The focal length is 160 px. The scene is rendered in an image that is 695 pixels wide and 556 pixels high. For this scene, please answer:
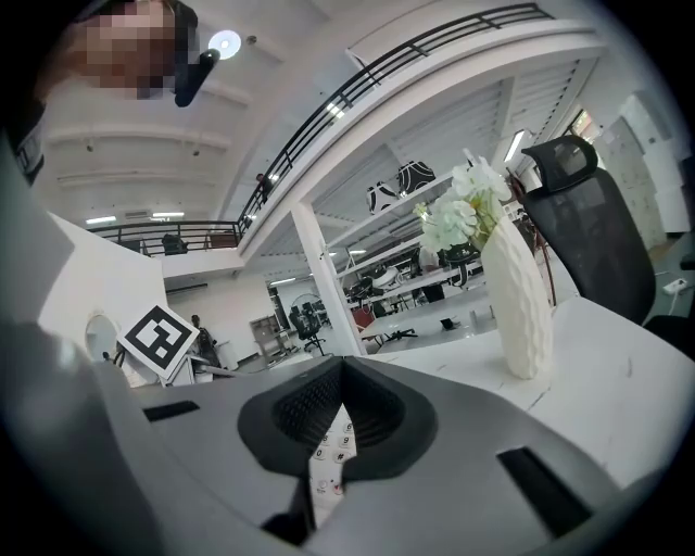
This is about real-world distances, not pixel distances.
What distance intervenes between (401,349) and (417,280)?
1.09 metres

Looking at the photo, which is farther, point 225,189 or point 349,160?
point 225,189

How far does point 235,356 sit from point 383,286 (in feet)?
14.06

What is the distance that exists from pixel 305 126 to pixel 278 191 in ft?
4.04

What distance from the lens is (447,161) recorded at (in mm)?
2436

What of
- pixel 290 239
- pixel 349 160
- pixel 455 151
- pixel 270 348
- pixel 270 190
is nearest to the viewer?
pixel 349 160

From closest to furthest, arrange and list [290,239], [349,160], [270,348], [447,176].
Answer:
1. [447,176]
2. [349,160]
3. [290,239]
4. [270,348]

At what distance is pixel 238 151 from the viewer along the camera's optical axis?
3.33 m

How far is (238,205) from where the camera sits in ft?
20.35

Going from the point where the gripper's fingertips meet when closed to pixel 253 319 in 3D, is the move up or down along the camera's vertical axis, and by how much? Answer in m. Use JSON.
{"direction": "down", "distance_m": 1.268}

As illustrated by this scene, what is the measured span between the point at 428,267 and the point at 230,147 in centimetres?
617.4

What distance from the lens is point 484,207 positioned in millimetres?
132

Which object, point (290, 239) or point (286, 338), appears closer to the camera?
point (290, 239)

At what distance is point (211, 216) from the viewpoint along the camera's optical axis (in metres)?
5.30

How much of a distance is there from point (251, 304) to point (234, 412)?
537.5 cm

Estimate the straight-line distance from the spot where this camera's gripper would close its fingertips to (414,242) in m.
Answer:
1.55

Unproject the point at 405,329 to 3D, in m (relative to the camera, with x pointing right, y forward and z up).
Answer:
(0.689, 1.805, -0.629)

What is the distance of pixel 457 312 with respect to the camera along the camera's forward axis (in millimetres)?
1432

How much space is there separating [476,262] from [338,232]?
3.80 m

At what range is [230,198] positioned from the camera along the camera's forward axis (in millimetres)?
4253

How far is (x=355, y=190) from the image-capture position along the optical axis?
112.42 inches

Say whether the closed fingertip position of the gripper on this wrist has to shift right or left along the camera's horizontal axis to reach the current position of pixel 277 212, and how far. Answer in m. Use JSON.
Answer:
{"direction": "left", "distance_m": 1.141}

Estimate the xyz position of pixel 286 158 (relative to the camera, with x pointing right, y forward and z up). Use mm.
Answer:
(-1055, 2390, 2058)

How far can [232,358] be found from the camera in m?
3.48

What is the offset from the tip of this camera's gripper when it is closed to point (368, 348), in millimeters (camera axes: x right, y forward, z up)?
(385, 2568, -1193)

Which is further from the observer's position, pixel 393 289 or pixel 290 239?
pixel 290 239

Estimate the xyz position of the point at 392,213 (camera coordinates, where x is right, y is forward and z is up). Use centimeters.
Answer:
(50.9, 171.7, 69.7)
